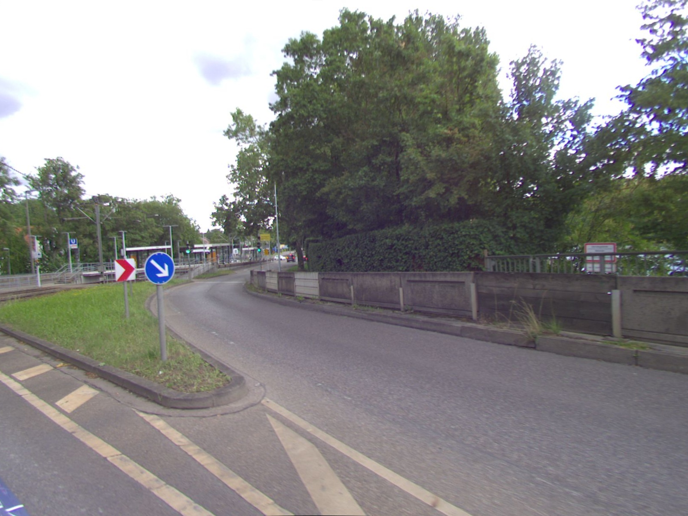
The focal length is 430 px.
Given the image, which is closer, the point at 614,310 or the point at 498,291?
the point at 614,310

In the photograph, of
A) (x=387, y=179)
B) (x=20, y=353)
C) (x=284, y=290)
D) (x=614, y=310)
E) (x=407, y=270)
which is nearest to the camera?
(x=614, y=310)

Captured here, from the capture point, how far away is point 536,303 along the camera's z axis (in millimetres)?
7431

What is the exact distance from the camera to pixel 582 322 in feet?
22.5

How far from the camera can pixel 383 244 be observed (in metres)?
13.2

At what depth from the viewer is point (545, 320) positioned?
7.26m

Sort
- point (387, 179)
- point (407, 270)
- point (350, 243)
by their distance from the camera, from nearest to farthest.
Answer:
point (407, 270)
point (387, 179)
point (350, 243)

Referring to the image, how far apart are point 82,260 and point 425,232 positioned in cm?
7172

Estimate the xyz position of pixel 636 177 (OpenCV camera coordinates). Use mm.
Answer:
(7244, -1949, 11068)

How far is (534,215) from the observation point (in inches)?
398

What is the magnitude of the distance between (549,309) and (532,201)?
3.96 metres

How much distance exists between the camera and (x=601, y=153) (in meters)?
9.50

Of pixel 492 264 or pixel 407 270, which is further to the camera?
pixel 407 270

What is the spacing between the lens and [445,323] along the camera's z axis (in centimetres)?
891

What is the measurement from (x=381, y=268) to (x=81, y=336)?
8295 mm

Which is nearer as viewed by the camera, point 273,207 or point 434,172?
point 434,172

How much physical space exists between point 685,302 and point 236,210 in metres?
37.1

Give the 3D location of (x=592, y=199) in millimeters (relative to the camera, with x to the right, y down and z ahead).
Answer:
(5739, -1309, 10271)

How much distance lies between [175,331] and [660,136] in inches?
444

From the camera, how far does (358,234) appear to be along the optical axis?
54.6ft

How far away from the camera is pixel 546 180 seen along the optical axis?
10.3 meters

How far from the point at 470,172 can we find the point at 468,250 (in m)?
2.04

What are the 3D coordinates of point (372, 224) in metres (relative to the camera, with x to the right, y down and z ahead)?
(0.92, -1.06, 13.99)
